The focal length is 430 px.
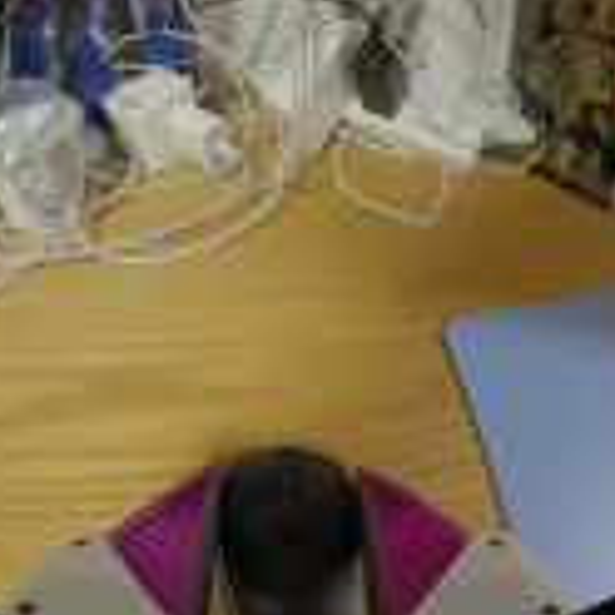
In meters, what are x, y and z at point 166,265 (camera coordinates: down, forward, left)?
(-0.028, 0.276, 0.093)

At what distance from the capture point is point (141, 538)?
10.1 cm

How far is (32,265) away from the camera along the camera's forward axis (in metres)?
0.270

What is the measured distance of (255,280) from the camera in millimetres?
274

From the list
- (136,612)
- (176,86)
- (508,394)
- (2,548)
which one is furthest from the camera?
(176,86)

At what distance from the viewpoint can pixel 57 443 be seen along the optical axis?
0.201 metres

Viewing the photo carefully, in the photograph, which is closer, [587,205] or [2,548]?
[2,548]

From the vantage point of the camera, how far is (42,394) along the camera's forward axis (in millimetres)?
217

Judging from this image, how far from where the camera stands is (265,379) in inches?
9.26

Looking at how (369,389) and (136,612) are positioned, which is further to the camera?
(369,389)

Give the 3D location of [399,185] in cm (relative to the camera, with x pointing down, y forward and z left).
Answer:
(-9.9, 34.0, -7.6)

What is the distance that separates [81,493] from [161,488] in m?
0.045

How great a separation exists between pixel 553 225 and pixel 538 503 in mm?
241

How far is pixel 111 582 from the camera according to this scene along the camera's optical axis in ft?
0.253

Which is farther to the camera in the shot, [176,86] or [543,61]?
[543,61]

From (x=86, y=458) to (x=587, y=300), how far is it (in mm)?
354

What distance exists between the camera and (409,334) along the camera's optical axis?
258 mm

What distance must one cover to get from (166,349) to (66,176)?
152 millimetres

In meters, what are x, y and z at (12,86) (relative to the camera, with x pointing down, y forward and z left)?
(-0.158, 0.223, 0.206)

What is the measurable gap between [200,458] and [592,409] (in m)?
0.241

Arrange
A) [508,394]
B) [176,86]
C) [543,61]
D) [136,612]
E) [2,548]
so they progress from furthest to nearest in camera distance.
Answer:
[543,61] → [176,86] → [508,394] → [2,548] → [136,612]

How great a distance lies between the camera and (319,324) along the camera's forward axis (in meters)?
0.257

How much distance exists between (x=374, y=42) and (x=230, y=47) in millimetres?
187
